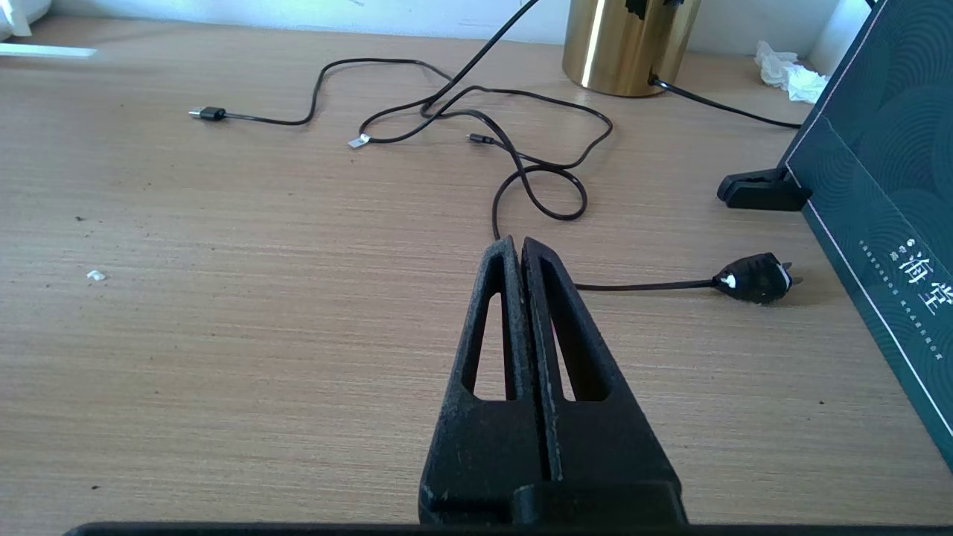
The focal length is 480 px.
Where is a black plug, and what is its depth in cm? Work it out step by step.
Location: (756, 280)
Endpoints: (728, 294), (790, 263)
Size in the image = √((790 − 728)² + (294 − 263)²) = 69 px
Actual size ≈ 4.9 cm
Depth = focal length × actual size / size in the image = 480 × 4.9 / 69 = 34.1 cm
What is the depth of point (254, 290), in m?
0.31
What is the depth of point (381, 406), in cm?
26.5
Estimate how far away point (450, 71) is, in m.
0.52
